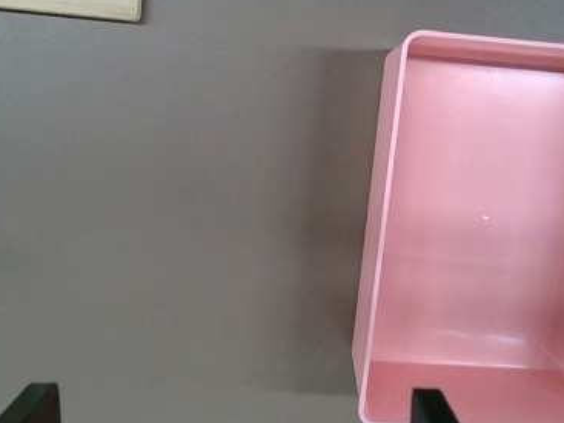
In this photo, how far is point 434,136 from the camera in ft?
1.804

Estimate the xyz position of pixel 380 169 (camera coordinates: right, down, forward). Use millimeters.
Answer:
(83, -35, 503)

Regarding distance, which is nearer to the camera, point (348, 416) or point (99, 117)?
point (99, 117)

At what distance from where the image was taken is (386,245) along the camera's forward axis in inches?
22.53

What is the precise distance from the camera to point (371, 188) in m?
0.553

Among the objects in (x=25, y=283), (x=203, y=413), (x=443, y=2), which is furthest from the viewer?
(x=203, y=413)

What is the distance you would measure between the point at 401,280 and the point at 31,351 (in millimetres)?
366

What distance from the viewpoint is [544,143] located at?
556 millimetres

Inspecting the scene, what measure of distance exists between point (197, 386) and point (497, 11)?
17.94 inches

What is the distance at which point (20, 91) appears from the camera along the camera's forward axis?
1.723 ft

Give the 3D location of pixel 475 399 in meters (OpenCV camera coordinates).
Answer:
(0.177, 0.171, 0.550)

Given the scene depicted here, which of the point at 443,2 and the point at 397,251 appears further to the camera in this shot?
the point at 397,251

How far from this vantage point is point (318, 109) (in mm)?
541

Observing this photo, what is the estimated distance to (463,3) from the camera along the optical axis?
0.526 m

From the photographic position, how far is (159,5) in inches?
20.24

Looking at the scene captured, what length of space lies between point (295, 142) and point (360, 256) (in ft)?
0.414

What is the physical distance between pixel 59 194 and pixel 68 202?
1.1cm

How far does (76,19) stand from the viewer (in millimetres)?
513

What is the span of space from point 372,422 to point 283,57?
0.322m

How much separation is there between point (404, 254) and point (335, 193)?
0.298 feet

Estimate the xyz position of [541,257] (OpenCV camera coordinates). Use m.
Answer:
(0.253, 0.045, 0.582)

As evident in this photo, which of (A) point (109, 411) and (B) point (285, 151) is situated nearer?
(B) point (285, 151)

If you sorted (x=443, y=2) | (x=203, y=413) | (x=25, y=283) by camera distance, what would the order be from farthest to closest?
(x=203, y=413) > (x=25, y=283) > (x=443, y=2)
